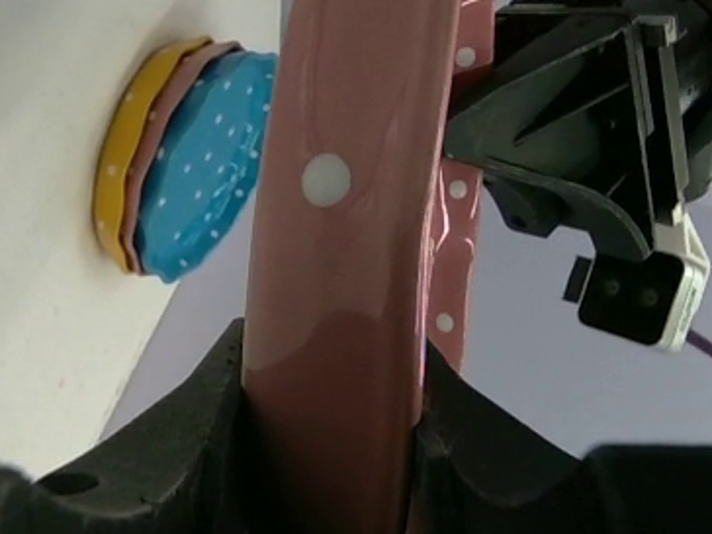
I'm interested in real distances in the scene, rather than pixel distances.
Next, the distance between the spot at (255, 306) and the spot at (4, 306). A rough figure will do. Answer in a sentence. Measured point to point, the spot at (255, 306) and the spot at (4, 306) are 41 cm apart.
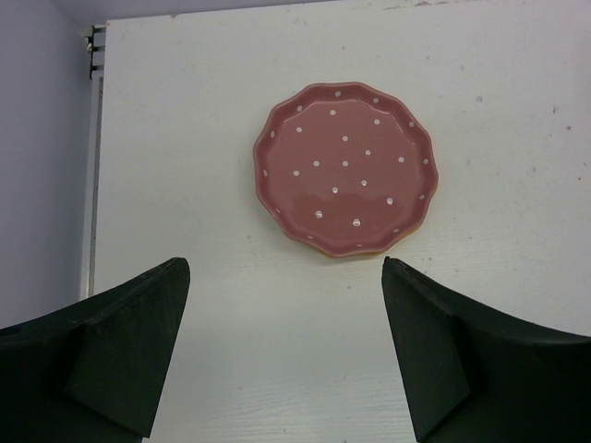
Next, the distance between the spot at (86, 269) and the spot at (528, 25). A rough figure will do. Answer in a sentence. Measured point to point, the spot at (86, 269) and the spot at (528, 25) are 62 cm apart.
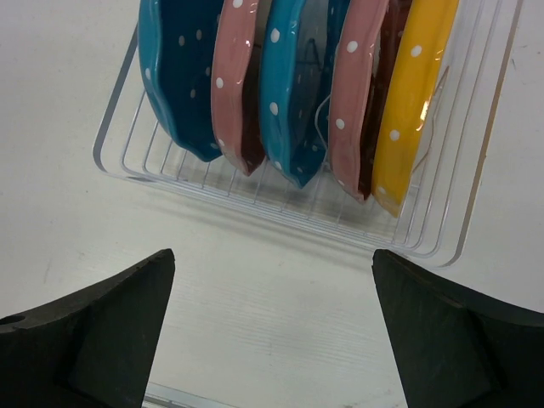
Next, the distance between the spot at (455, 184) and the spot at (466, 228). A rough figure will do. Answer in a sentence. Measured point to point, the spot at (455, 184) and the spot at (466, 228) are 5 cm apart.
